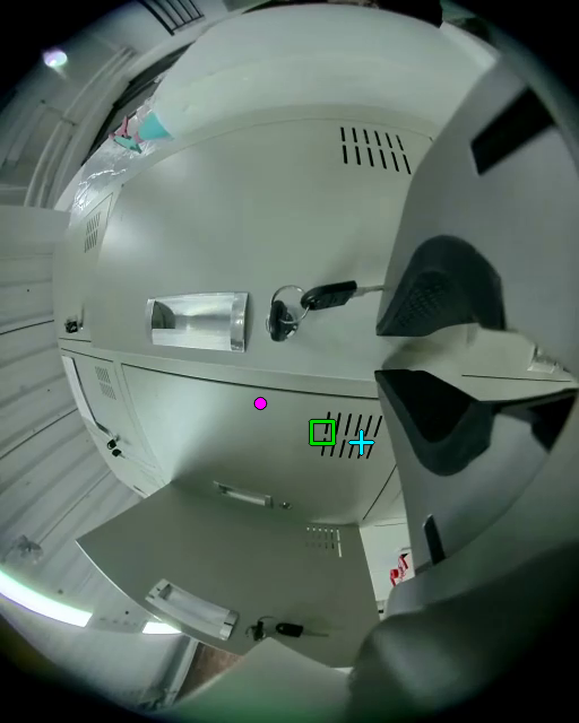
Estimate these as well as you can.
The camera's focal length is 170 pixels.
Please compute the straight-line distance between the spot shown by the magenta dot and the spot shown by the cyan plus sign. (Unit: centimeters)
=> 12.4 cm.
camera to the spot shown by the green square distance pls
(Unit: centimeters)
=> 18.1 cm.
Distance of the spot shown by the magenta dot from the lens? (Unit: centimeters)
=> 18.3 cm.
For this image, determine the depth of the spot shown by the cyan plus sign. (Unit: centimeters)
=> 17.8 cm.
